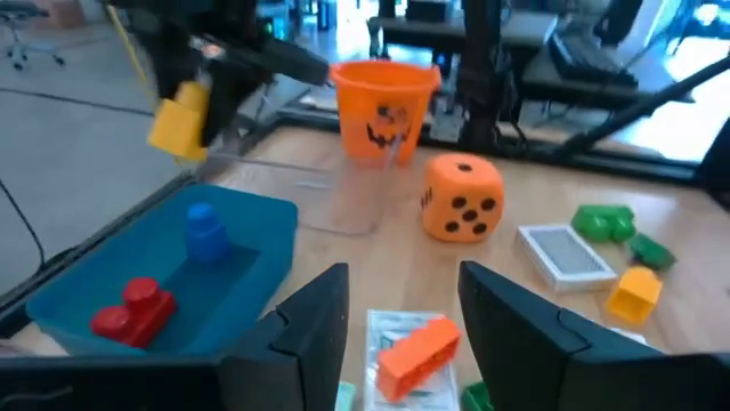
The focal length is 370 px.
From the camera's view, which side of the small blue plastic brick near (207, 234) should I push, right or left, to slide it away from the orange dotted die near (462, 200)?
right
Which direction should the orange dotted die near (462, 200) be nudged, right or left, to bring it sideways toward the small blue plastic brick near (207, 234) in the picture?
left
